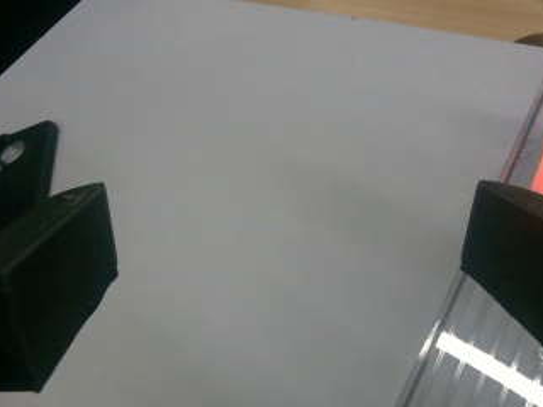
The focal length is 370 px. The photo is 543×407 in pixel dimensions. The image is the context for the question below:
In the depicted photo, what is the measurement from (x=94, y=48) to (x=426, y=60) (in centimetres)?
37.6

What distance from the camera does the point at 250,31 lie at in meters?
0.375

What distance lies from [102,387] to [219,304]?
0.299 feet

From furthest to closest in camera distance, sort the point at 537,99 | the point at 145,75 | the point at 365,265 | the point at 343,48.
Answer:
the point at 145,75
the point at 343,48
the point at 537,99
the point at 365,265

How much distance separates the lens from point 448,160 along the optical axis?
0.245 meters

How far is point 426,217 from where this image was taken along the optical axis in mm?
230

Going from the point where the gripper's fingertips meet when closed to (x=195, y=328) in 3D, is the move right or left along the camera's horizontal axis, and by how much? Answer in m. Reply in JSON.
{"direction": "left", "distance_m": 0.054}

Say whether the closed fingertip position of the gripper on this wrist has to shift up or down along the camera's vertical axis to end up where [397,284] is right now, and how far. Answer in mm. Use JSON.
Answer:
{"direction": "down", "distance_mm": 40}

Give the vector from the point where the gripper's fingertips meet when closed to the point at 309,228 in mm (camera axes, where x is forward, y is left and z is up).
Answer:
(136, -19, -10)

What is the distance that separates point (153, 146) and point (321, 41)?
0.593 ft

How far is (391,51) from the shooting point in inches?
12.12

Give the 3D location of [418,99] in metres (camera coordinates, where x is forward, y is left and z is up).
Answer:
(0.276, -0.109, 0.078)

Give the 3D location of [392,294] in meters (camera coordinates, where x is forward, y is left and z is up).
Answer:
(0.213, -0.070, -0.052)

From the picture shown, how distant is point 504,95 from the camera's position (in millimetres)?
257

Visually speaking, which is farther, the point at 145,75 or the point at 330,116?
the point at 145,75

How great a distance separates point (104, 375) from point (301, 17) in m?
0.351

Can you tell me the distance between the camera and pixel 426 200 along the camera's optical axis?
23.5cm

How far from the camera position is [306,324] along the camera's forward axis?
0.217 metres

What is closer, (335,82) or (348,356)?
(348,356)

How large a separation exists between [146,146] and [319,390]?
245 millimetres

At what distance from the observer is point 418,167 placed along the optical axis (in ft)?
0.816

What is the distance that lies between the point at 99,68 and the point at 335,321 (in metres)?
0.380

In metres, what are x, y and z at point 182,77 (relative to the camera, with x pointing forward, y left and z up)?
(0.368, 0.090, 0.127)

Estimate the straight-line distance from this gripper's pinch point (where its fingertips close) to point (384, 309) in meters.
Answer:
0.126

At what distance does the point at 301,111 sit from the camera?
0.993 feet

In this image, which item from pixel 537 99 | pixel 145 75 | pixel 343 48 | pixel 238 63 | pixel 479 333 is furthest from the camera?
pixel 145 75

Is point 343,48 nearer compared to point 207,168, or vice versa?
point 207,168
